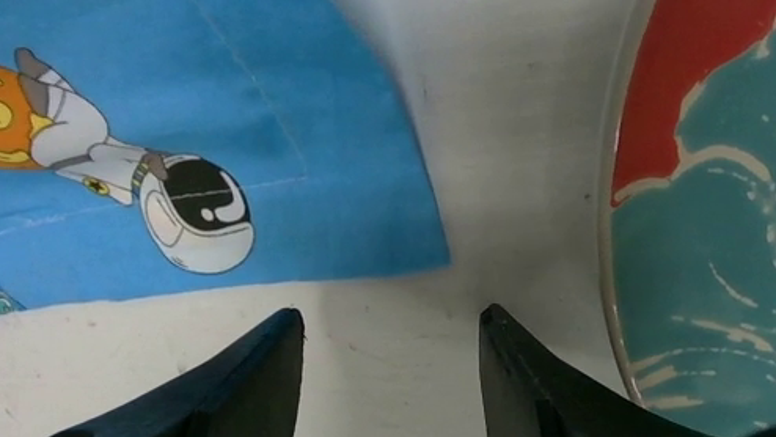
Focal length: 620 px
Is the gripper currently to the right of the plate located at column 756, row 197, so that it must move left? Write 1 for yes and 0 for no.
0
